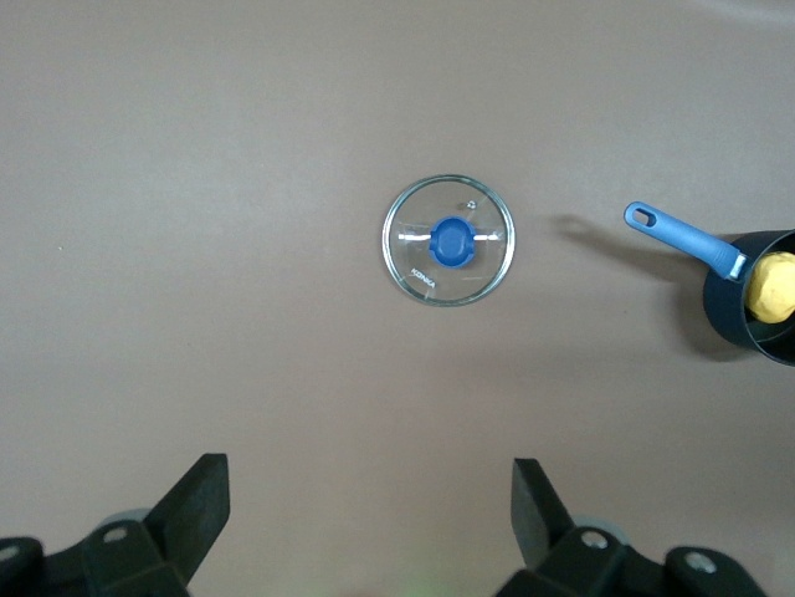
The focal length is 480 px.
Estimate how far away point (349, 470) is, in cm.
68.2
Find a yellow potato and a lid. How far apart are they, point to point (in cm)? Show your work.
Yellow potato: at (772, 286), depth ≈ 60.0 cm
Lid: at (449, 226), depth ≈ 58.4 cm
Difference across the image ≈ 41.4 cm
Depth difference = 60.0 - 58.4 = 1.6 cm
Distance = √(difference across the image² + depth difference²) = √(41.4² + 1.6²) = 41.4 cm
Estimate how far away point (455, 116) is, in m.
0.62
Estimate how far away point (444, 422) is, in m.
0.67
